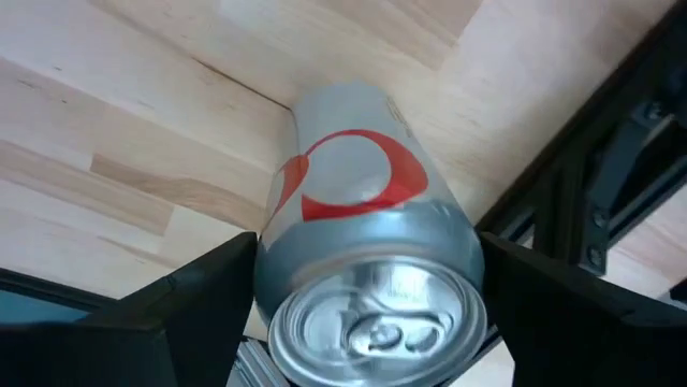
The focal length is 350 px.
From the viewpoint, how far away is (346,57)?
6.49 inches

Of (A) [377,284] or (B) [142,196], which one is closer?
(A) [377,284]

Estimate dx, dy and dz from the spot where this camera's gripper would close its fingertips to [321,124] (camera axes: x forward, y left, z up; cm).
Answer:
(1.9, 1.8, 4.3)

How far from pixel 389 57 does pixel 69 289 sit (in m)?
0.26

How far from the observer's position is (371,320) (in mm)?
81

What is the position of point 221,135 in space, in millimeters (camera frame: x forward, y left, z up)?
(184, 63, 28)

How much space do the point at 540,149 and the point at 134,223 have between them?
24.2 centimetres

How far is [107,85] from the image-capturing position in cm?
16.8

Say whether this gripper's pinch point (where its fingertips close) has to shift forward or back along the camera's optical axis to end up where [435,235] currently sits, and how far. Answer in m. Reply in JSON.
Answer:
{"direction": "back", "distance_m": 0.028}

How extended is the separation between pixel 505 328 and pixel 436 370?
21 mm

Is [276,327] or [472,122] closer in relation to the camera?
[276,327]

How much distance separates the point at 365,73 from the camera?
0.17m

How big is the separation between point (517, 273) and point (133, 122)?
0.18m

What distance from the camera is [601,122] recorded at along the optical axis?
169mm

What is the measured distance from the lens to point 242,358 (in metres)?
0.26

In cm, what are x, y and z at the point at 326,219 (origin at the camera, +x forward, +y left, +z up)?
(8.1, 0.3, -0.7)

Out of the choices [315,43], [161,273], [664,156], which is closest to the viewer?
[315,43]

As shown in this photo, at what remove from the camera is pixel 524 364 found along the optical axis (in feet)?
0.27

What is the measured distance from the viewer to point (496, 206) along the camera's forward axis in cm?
21.3

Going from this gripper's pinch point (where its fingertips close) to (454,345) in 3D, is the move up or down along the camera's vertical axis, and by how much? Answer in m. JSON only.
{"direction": "down", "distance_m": 0.021}

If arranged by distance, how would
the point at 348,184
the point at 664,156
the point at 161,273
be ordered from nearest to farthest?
the point at 348,184 → the point at 664,156 → the point at 161,273

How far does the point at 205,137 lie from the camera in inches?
7.23

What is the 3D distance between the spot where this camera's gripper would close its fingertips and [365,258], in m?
0.03

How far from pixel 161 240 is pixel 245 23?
0.466 feet

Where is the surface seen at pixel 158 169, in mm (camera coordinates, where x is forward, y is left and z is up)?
(193, 101, 11)

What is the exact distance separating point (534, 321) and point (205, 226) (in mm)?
186

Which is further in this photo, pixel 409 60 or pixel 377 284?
pixel 409 60
